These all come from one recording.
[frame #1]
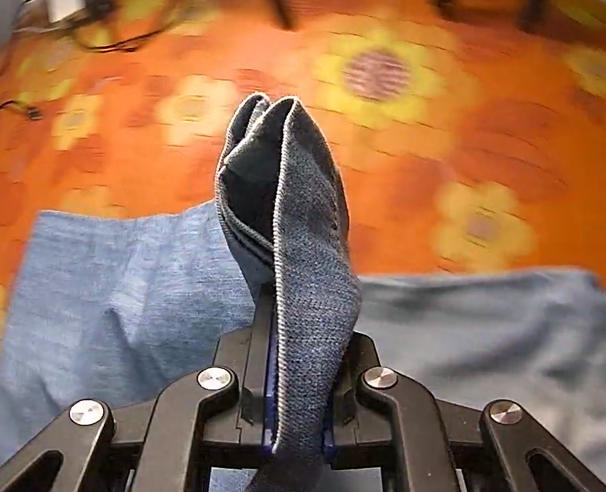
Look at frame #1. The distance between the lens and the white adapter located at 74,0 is 15.6 in.
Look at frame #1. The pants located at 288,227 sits 3.7 in from the camera.
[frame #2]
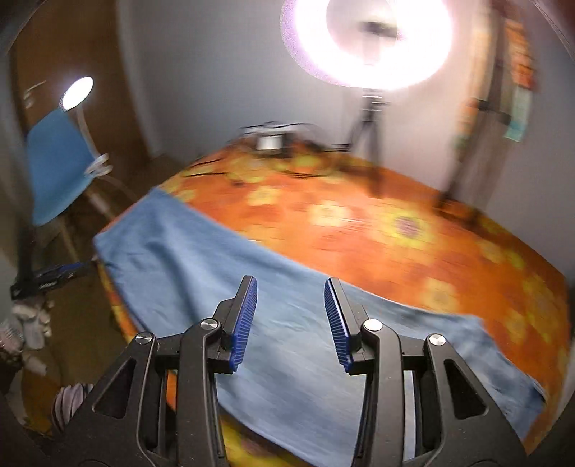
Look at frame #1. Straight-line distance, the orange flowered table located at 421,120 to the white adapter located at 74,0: 18.0 in.
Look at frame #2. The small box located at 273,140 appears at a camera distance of 23.3 in.
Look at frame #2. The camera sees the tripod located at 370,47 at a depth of 11.9 in.
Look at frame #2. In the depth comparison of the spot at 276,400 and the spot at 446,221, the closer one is the spot at 276,400.
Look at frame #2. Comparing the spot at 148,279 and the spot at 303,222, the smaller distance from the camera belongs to the spot at 148,279.
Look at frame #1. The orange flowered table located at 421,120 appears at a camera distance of 11.9 in.
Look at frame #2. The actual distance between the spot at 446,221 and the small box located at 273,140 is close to 19.6 in.
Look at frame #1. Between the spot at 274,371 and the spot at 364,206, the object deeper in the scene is the spot at 364,206.
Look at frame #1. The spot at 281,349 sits 3.3 in from the camera.
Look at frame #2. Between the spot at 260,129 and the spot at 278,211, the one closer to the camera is the spot at 278,211.
